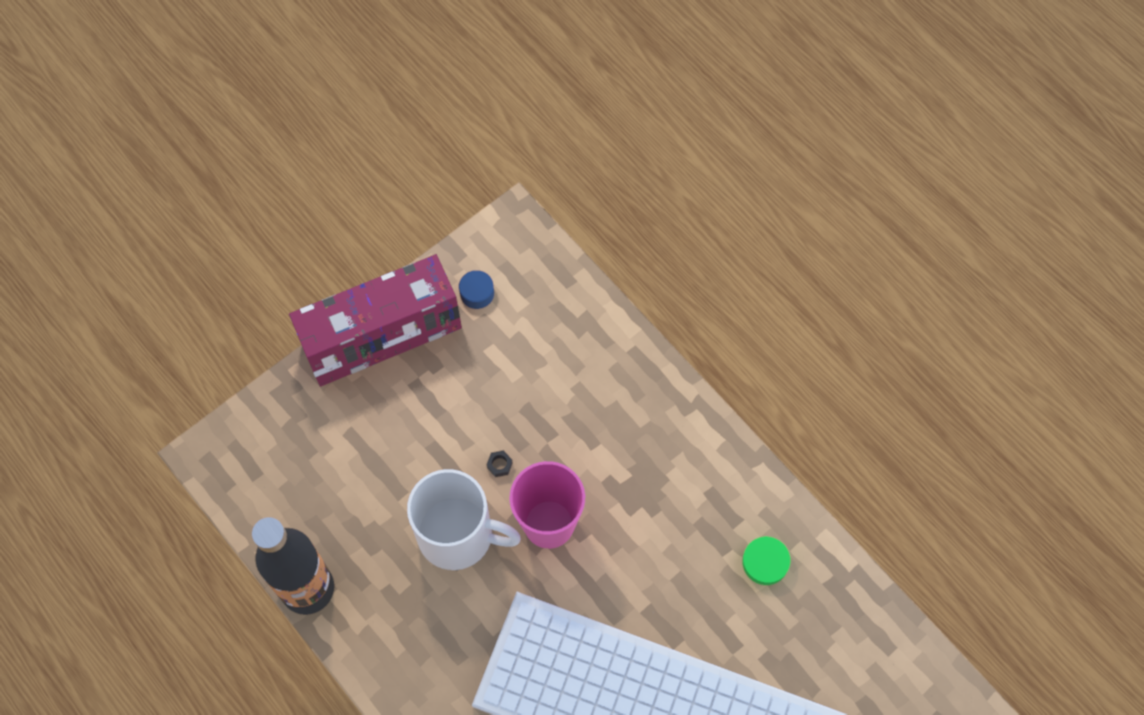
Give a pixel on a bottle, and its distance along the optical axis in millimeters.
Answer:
[292,567], 1544 millimeters

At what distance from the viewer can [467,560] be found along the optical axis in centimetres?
168.5

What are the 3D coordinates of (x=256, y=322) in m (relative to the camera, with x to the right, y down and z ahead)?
(-0.515, -0.058, 2.548)

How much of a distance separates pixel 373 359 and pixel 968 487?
1.093m

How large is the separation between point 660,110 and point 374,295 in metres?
1.092

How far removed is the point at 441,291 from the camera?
1.728 metres

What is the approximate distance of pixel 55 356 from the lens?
252.8 centimetres

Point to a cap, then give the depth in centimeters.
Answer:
[766,560], 169.6 centimeters

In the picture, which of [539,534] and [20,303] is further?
[20,303]

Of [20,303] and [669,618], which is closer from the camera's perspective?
[669,618]

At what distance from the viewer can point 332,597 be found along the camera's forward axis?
5.569 ft

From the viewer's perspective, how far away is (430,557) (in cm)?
168.3

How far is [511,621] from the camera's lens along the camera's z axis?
1673mm

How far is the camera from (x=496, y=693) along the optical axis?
1643 mm

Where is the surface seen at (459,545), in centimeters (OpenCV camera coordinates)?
(-11.6, 19.5, 161.9)

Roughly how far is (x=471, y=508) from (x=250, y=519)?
0.245 metres

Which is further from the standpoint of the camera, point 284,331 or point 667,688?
point 284,331

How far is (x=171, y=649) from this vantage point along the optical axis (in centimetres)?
235.4

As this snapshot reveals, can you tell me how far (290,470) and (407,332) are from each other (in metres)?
0.202
